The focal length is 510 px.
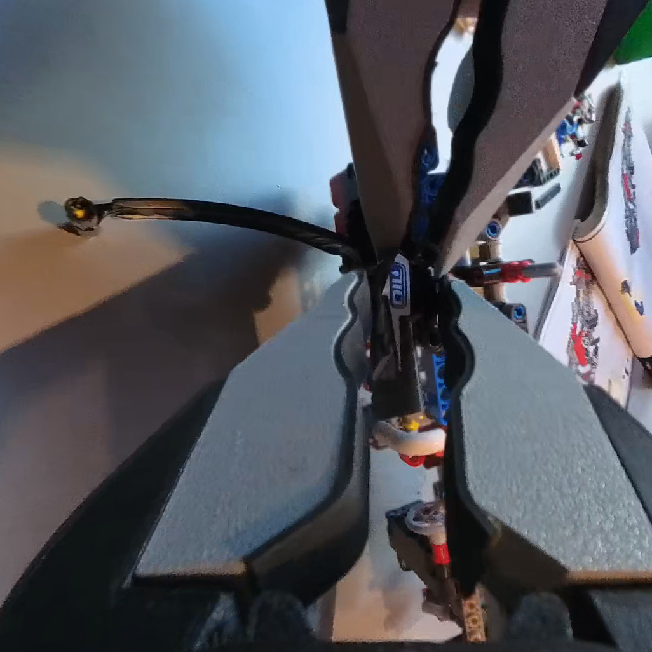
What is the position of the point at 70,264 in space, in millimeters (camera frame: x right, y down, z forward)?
(-82, -20, 186)

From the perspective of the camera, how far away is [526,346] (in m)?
0.100

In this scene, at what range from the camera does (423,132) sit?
12.4 cm

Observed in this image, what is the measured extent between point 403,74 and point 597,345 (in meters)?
0.419

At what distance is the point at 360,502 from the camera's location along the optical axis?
0.079 metres

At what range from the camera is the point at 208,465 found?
81 mm

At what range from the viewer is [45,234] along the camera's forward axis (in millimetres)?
182

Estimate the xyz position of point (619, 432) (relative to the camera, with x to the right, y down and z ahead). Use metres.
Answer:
(0.049, 0.018, 0.077)

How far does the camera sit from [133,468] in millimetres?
83

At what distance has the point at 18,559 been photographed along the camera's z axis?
173 millimetres

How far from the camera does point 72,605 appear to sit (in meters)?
0.065

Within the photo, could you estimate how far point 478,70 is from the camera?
13.1 centimetres

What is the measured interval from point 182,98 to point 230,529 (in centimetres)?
18.8

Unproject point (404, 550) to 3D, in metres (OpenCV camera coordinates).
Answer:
(0.036, 0.098, 0.218)

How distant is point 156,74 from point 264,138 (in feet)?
0.158
